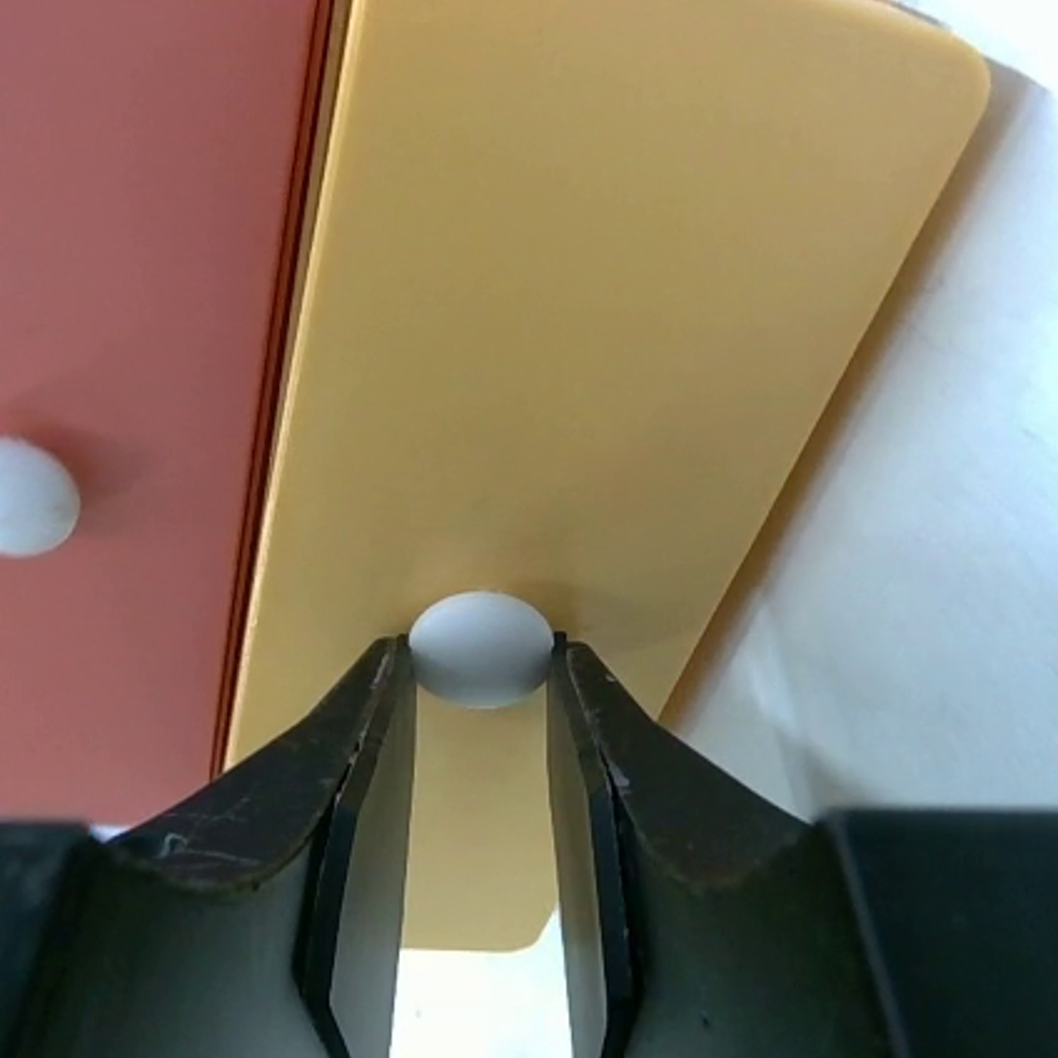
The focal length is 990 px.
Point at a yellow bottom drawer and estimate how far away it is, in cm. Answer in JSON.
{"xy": [615, 253], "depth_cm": 11.4}
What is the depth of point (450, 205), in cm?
11.0
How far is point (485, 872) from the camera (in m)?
0.19
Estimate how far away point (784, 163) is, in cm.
10.9
